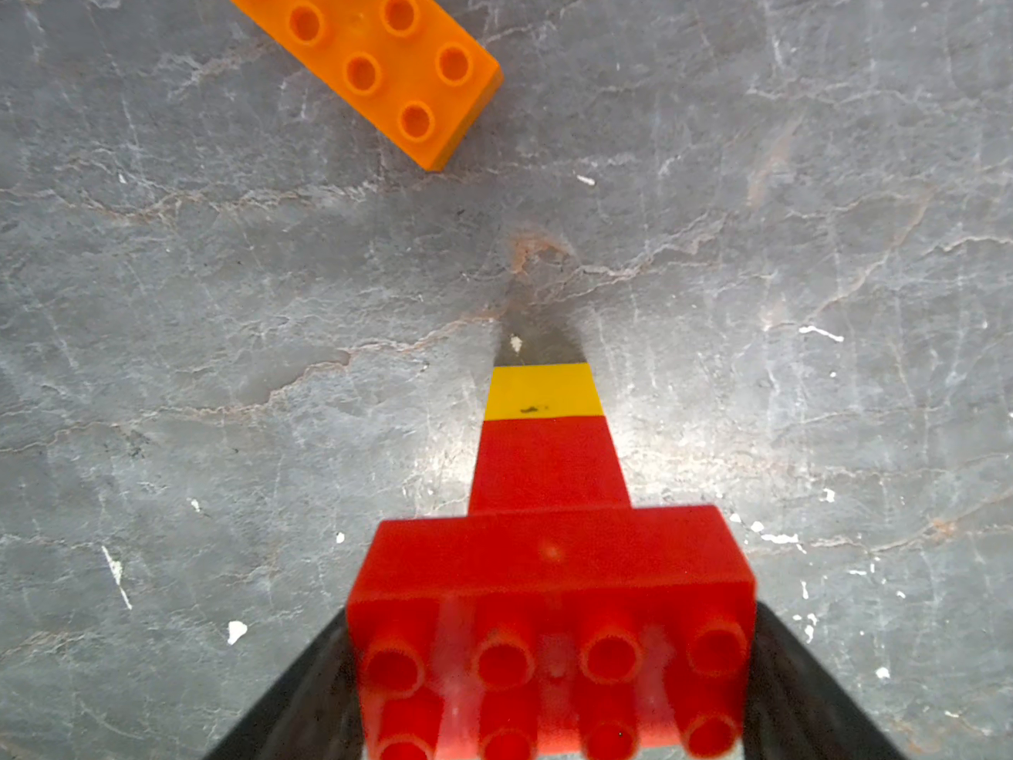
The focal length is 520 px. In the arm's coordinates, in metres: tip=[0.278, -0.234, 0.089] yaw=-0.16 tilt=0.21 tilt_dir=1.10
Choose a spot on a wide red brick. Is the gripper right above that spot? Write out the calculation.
Wide red brick: pixel (548, 561)
Where the gripper would land: (557, 618)
Error right in the picture: about -0.001 m
Error up in the picture: about 0.015 m
Picture right, in the arm's axes = (cos(yaw), sin(yaw)) = (cos(-0.16), sin(-0.16)) = (0.987, -0.159)
Picture up, in the arm's axes = (-sin(yaw), cos(yaw)) = (0.159, 0.987)
Move = error right * picture right + error up * picture up = -0.001 * (0.987, -0.159) + 0.015 * (0.159, 0.987) = (0.001, 0.015) m
Goal = tip + move = (0.278, -0.234) + (0.001, 0.015) = (0.279, -0.219) m
Length of the move = sqrt(0.001^2 + 0.015^2) = 0.015 m
Lined up (within 0.02 m)? 0.015 < 0.02, so yes
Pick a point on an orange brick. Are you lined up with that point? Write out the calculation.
Orange brick: pixel (356, 17)
Where the gripper would land: (557, 618)
Error right in the picture: about -0.045 m
Error up in the picture: about 0.108 m
Picture right, in the arm's axes = (cos(yaw), sin(yaw)) = (cos(-0.16), sin(-0.16)) = (0.987, -0.159)
Picture up, in the arm's axes = (-sin(yaw), cos(yaw)) = (0.159, 0.987)
Move = error right * picture right + error up * picture up = -0.045 * (0.987, -0.159) + 0.108 * (0.159, 0.987) = (-0.027, 0.114) m
Goal = tip + move = (0.278, -0.234) + (-0.027, 0.114) = (0.251, -0.120) m
Length of the move = sqrt((-0.027)^2 + 0.114^2) = 0.117 m
Lined up (within 0.02 m)? 0.117 >= 0.02, so no
